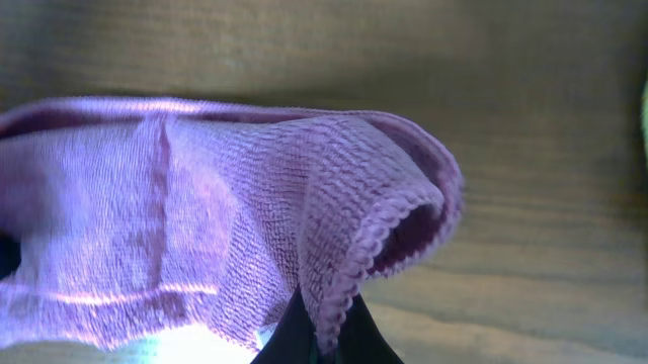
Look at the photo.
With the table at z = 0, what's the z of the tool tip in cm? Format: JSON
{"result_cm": 7.2}

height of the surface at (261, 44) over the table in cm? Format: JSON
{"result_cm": 0.0}

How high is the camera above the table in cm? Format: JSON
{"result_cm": 16.6}

